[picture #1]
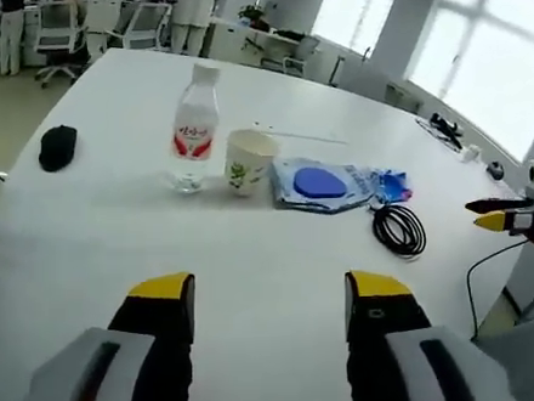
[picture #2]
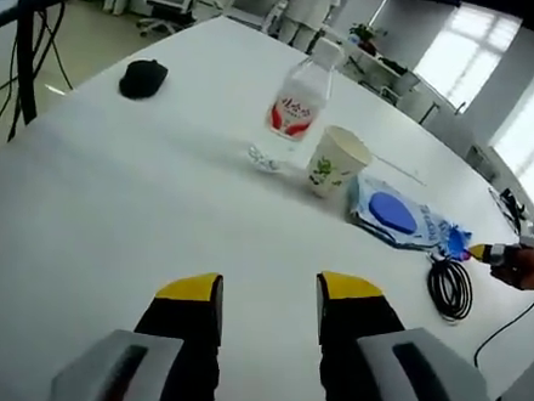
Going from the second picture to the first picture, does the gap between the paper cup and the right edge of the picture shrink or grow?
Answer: Grow.
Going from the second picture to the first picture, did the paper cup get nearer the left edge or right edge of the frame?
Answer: Left edge.
